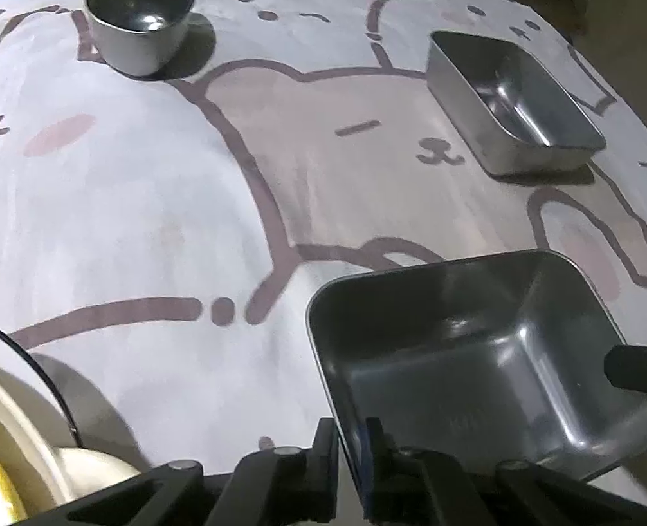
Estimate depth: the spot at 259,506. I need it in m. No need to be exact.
0.08 meters, roughly.
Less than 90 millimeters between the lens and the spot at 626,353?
Nope
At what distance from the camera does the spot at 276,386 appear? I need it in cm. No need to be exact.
It's about 21 centimeters away.
